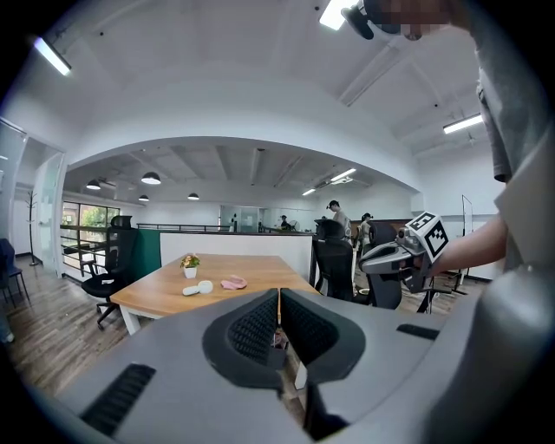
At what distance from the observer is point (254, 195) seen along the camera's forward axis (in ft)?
17.468

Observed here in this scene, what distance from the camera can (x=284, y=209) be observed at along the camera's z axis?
5474 mm

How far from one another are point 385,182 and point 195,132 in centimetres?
531.7

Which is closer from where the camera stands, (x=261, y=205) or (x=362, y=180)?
(x=362, y=180)

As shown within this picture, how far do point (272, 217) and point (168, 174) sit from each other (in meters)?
4.963

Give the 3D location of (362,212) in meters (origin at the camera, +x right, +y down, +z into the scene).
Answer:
(3.215, -0.462, 4.437)

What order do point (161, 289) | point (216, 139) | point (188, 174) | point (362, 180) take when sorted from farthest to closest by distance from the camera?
point (188, 174) → point (362, 180) → point (216, 139) → point (161, 289)

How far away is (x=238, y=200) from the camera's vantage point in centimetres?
523.2

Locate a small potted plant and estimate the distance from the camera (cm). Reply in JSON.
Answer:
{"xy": [191, 262], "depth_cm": 68.5}

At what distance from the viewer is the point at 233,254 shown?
1.403m

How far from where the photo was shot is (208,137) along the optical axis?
1374 millimetres

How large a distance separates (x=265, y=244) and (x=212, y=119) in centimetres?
179.8

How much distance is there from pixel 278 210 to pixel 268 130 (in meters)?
3.938

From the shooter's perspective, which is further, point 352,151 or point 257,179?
point 257,179

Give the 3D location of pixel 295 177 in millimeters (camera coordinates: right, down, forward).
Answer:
(736, -1899, 5088)

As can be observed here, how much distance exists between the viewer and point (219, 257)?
125.4 cm

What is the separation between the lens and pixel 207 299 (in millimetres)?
502

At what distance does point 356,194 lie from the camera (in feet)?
15.127
